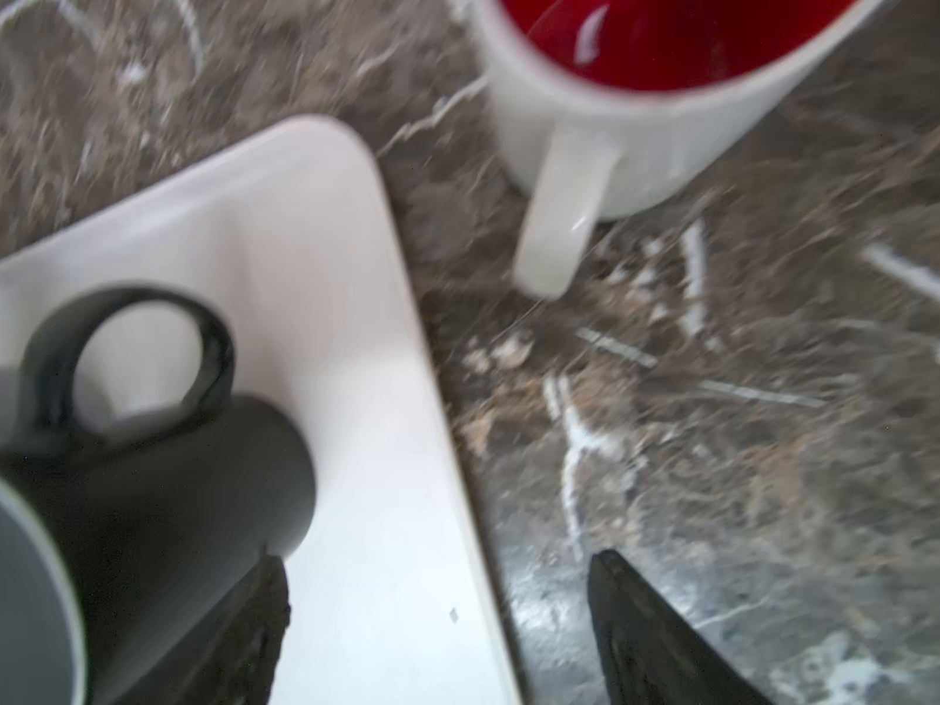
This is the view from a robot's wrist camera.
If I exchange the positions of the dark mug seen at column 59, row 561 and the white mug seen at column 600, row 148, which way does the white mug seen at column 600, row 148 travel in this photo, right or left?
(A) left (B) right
(A) left
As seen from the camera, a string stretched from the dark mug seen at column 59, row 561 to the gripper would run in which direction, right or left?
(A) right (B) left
(A) right
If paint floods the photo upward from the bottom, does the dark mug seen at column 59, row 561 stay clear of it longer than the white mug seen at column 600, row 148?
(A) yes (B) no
(B) no
